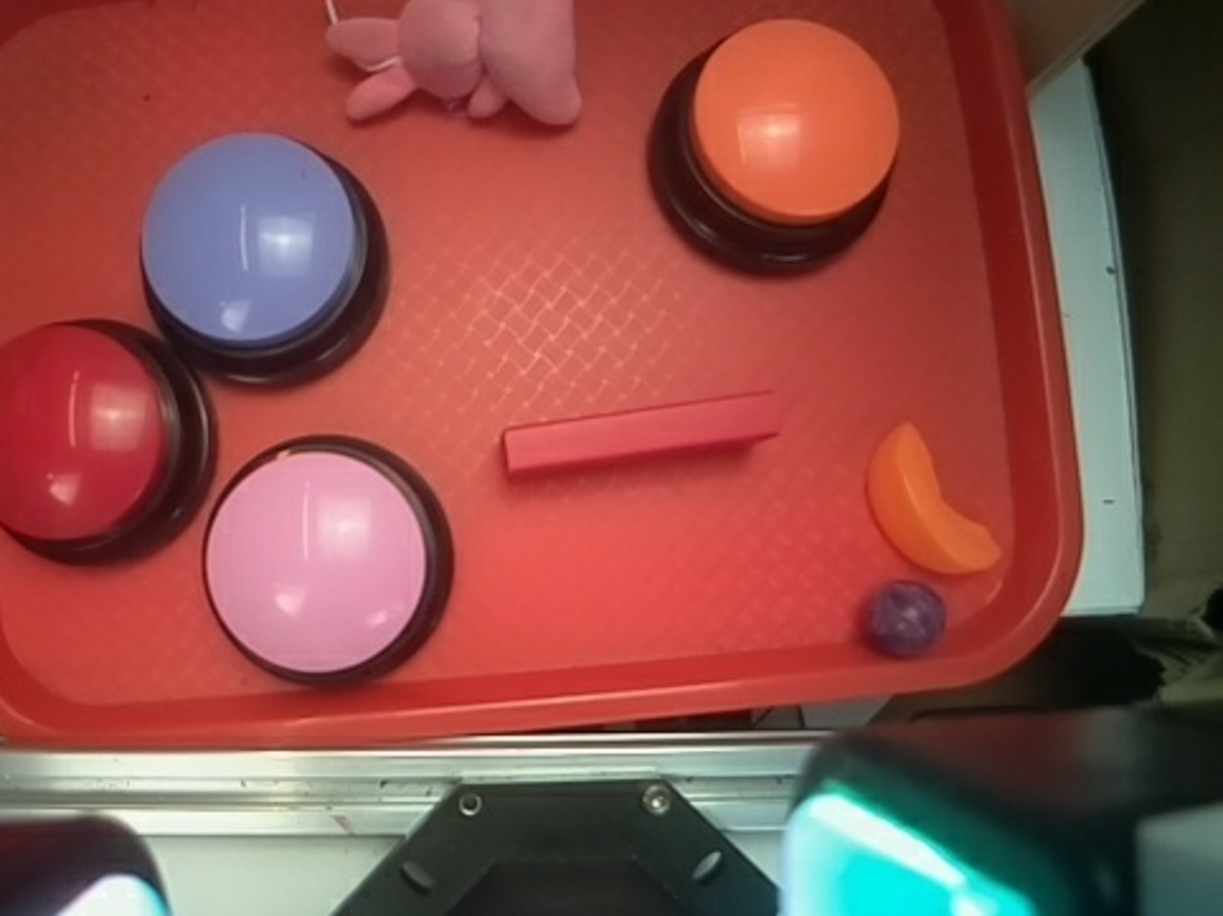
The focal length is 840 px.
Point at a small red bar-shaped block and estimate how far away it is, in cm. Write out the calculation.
Position in the image: (640, 435)
Edges: (503, 455), (779, 416)
Apparent span = sqrt((779 - 503)^2 + (455 - 416)^2) = 279 px
Real span ≈ 9.1 cm
Distance from the camera = focal length * real span / apparent span = 840 * 9.1 / 279 = 27.4 cm
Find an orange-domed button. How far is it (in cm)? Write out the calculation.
Position in the image: (787, 123)
Edges: (794, 19), (794, 227)
Apparent span = 227 - 19 = 208 px
Real span ≈ 7.0 cm
Distance from the camera = focal length * real span / apparent span = 840 * 7.0 / 208 = 28.3 cm
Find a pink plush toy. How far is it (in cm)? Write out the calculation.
Position in the image: (463, 49)
Edges: (348, 58), (573, 40)
Apparent span = sqrt((573 - 348)^2 + (58 - 40)^2) = 226 px
Real span ≈ 8.0 cm
Distance from the camera = focal length * real span / apparent span = 840 * 8.0 / 226 = 29.7 cm
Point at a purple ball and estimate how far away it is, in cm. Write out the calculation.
Position in the image: (907, 615)
Edges: (863, 620), (945, 620)
Apparent span = 945 - 863 = 82 px
Real span ≈ 2.6 cm
Distance from the camera = focal length * real span / apparent span = 840 * 2.6 / 82 = 26.6 cm
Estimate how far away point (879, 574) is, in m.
0.303
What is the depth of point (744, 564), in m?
0.301
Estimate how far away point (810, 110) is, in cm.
26.5
